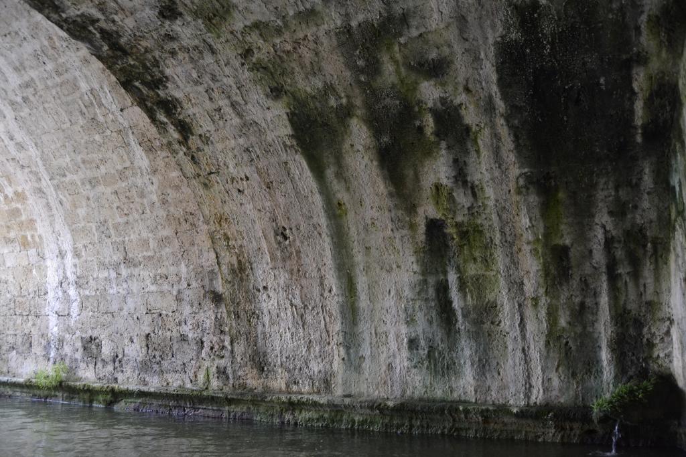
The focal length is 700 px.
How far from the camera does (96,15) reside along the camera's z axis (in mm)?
5469

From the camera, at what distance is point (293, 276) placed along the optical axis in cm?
620

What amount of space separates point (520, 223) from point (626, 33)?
4.71 ft

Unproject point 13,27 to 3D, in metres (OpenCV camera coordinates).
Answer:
(-2.89, -1.77, 6.14)

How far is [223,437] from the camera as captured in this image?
18.5 ft

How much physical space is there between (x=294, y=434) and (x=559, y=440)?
2050 millimetres

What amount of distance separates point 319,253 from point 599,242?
7.48 ft

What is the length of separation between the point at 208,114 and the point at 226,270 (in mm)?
1584

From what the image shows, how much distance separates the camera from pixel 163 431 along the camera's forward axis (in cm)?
605

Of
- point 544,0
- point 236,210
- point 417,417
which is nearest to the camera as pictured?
point 544,0

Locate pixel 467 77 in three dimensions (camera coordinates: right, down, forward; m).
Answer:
(0.85, -1.03, 4.78)

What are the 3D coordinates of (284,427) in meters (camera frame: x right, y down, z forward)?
(-0.50, 1.70, 5.98)

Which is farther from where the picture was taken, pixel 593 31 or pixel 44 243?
pixel 44 243

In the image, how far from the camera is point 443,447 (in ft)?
16.0

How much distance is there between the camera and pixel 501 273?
5.17m

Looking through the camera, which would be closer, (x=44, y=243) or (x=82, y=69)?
(x=82, y=69)

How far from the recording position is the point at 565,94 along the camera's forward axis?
4.63m

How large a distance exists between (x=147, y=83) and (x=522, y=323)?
368 cm

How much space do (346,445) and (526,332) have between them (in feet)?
5.10

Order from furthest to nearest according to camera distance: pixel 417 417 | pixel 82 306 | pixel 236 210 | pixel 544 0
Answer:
pixel 82 306, pixel 236 210, pixel 417 417, pixel 544 0

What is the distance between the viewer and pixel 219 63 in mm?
5531

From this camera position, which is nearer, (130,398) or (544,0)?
(544,0)

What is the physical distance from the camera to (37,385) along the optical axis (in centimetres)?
844
